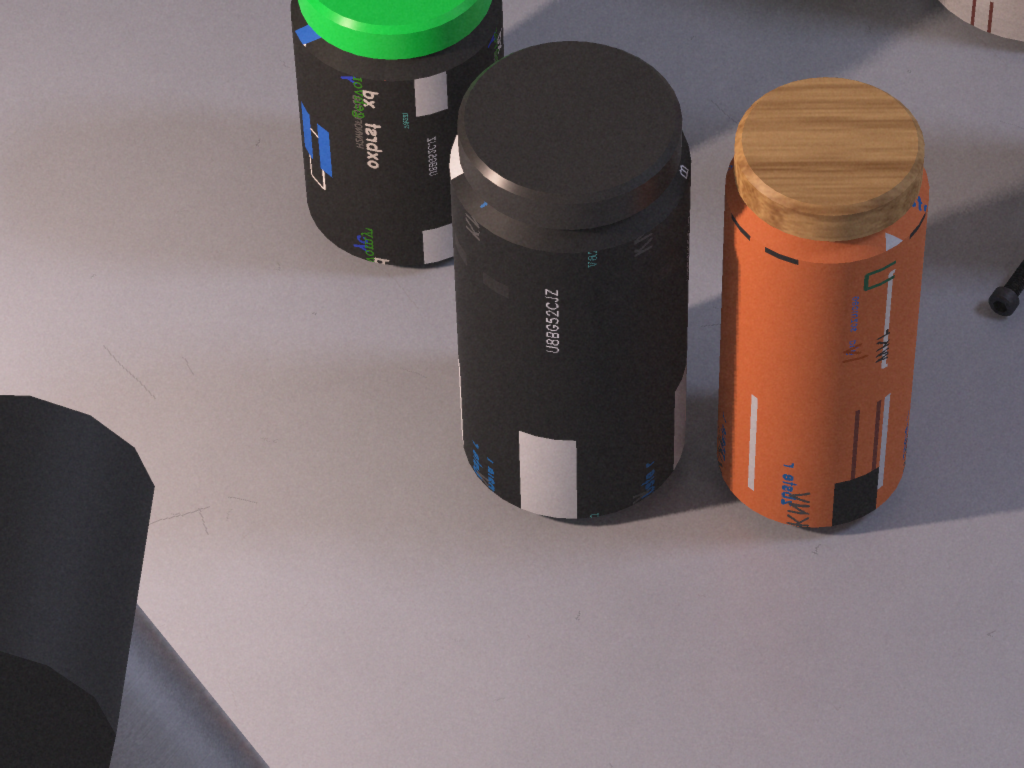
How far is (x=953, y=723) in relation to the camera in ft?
3.980

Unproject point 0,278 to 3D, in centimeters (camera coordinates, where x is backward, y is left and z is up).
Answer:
(-133.6, 17.1, 3.5)

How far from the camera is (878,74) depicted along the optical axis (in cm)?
138.9

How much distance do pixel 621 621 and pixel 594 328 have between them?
0.341 ft

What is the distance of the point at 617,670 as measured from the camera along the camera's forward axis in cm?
122.8

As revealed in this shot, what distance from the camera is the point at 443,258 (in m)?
1.329

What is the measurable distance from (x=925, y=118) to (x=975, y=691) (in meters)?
0.241

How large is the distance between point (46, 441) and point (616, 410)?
0.421 m

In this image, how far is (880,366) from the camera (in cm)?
120.3

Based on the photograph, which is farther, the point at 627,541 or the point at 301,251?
the point at 301,251

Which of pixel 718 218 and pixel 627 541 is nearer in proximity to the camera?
pixel 627 541

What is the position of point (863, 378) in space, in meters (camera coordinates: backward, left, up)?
(-1.202, -0.106, 0.002)

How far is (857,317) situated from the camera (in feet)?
3.868

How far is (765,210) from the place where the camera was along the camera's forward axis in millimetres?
1157

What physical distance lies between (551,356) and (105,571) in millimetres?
399

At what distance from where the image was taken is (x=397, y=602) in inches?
49.07

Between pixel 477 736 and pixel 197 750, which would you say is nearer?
pixel 197 750
